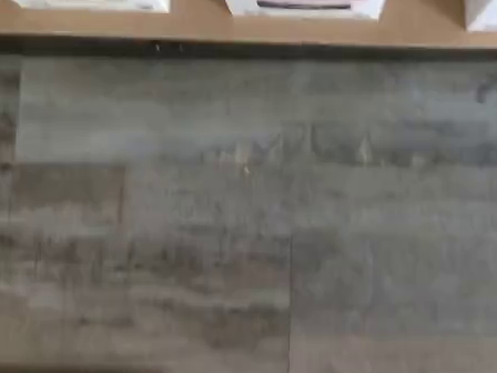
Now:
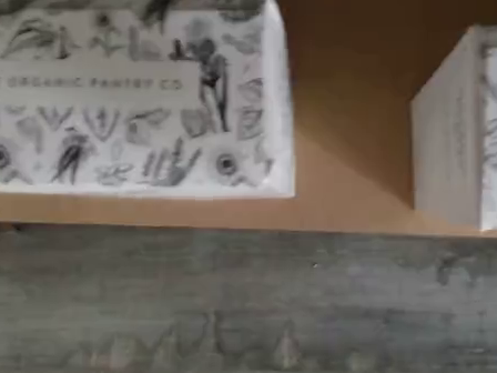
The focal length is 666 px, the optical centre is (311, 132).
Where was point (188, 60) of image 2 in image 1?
out of view
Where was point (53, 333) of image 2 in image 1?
[192, 139]
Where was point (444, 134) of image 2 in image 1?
out of view
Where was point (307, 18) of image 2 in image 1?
out of view
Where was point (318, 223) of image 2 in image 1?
[396, 39]
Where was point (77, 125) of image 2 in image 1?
out of view
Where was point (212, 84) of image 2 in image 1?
out of view
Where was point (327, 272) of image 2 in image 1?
[394, 96]
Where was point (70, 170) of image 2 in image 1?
out of view
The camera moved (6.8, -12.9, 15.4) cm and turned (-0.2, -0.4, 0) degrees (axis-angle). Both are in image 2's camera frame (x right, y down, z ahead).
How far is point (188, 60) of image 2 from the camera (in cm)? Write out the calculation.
In image 1: out of view, so can't triangulate
Estimated depth: about 20.6 cm
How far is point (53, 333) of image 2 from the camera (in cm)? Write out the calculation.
In image 1: (192, 139)
Lens distortion: small
Corrected for the turn = (192, 139) rotated by (0.2, 0.4, 0) degrees = (197, 137)
Parallax in y = 137 - 333 = -196 px
Pixels from centre = 137 - 132 = 5 px
Depth = (focal length * move down - pixels from centre * move ahead) / parallax = (666 * (-12.9) - 5 * 15.4) / (-196) = (-8591.4 - 77) / (-196) = -8668.4 / (-196) = 44.2 cm
